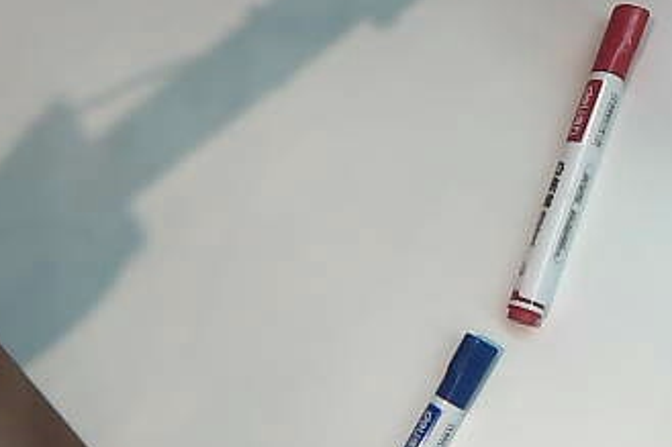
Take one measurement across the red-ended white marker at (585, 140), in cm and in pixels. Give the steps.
Actual span ≈ 14.5 cm
Edges: (522, 323), (632, 5)
Apparent span = sqrt((632 - 522)^2 + (323 - 5)^2) = 336 px
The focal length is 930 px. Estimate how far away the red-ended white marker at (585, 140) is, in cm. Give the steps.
Distance from the camera = focal length * actual span / apparent span = 930 * 14.5 / 336 = 40.1 cm
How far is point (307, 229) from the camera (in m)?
0.455
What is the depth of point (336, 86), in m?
0.461
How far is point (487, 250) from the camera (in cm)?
42.1
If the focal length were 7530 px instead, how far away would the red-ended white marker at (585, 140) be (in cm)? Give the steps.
Distance from the camera = focal length * actual span / apparent span = 7530 * 14.5 / 336 = 325.0 cm
